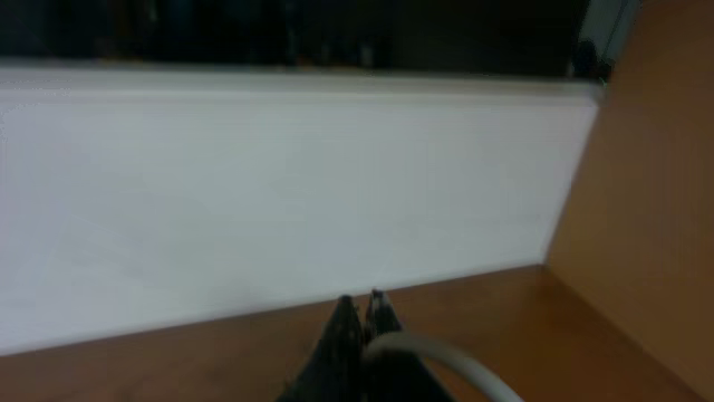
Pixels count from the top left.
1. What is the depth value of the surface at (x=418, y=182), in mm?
591
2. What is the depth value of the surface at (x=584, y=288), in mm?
701
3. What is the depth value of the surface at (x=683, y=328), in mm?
551
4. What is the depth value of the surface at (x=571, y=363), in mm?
574
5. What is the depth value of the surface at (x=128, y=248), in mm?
485
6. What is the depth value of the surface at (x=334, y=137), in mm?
507
